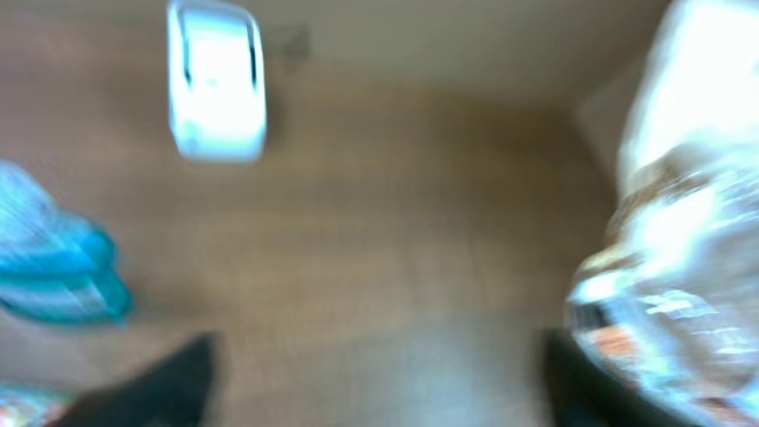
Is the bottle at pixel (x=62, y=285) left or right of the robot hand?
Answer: Left.
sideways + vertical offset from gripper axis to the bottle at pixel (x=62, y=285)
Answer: Left 18.1 cm; down 6.0 cm.
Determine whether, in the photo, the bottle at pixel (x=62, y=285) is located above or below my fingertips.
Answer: Above.
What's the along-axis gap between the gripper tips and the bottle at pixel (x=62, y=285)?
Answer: 10.6 cm.
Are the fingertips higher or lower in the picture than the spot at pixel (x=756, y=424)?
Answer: Higher.
